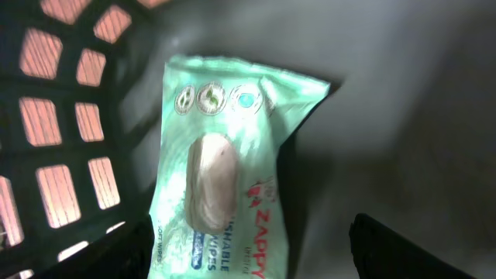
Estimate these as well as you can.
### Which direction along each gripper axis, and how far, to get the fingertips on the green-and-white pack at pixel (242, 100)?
0.3 centimetres to the left, 3.9 centimetres up, 3.5 centimetres forward.

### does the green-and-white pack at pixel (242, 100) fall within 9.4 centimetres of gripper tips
Yes.

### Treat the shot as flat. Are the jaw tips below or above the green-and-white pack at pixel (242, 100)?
Below.

